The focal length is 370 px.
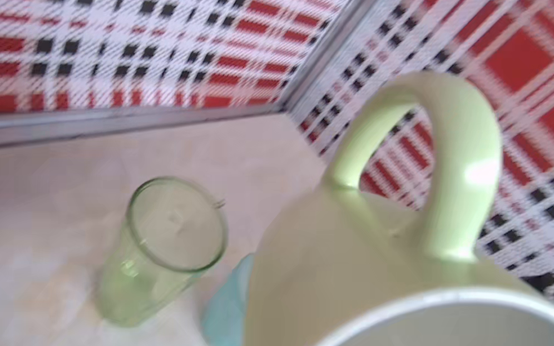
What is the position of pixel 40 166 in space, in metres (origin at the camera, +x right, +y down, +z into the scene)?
(-0.265, -0.007, 0.401)

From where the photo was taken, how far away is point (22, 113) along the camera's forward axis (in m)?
0.448

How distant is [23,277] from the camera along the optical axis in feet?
1.073

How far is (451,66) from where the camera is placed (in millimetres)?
662

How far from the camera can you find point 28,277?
0.330m

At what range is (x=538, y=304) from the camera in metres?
0.077

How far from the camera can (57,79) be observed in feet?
1.534

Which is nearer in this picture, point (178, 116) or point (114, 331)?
point (114, 331)

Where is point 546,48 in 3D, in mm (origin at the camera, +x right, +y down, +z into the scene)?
(391, -170, 585)

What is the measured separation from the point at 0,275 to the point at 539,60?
0.734m

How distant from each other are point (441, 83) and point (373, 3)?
2.277 feet

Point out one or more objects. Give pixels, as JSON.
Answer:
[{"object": "pale green mug", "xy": [335, 270]}]

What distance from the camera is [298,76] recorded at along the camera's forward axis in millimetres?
799

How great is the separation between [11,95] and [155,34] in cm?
19.5

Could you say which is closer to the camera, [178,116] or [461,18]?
[178,116]

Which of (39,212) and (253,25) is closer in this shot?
(39,212)

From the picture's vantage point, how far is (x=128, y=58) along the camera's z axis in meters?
0.516

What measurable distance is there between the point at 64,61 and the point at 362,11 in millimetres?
520
